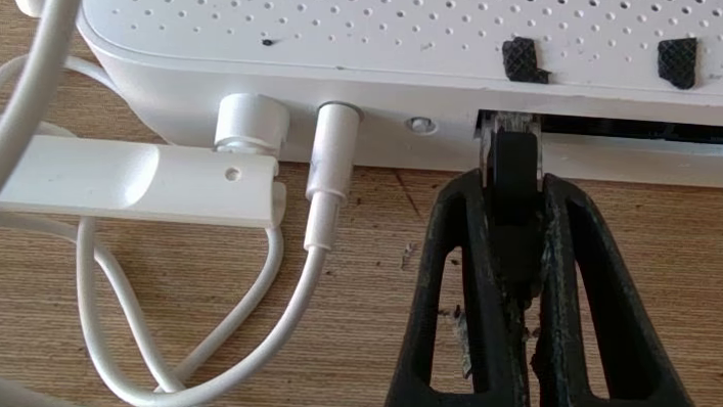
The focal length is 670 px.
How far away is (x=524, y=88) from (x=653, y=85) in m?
0.024

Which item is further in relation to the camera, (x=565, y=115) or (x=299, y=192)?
(x=299, y=192)

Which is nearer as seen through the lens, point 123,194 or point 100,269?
point 123,194

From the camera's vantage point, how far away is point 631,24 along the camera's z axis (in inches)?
4.77

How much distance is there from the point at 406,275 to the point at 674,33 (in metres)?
0.072

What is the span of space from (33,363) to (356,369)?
0.204 feet

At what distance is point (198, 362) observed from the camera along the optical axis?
5.23 inches

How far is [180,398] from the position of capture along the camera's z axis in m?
0.110

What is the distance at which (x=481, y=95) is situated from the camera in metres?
0.120

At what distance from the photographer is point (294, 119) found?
13.3 centimetres

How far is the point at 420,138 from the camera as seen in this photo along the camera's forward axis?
5.34 inches

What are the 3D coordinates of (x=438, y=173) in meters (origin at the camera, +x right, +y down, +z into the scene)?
(0.017, -0.007, 0.150)

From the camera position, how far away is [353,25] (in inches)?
4.89

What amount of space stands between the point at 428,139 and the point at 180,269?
58 millimetres

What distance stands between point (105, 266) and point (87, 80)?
50mm

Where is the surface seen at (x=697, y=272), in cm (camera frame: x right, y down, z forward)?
(7.4, 1.5, 13.6)

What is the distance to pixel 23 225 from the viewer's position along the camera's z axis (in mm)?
140

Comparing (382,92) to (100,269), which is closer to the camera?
(382,92)

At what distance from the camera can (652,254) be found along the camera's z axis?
0.139m

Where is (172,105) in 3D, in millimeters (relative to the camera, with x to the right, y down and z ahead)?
(-36, -19, 134)
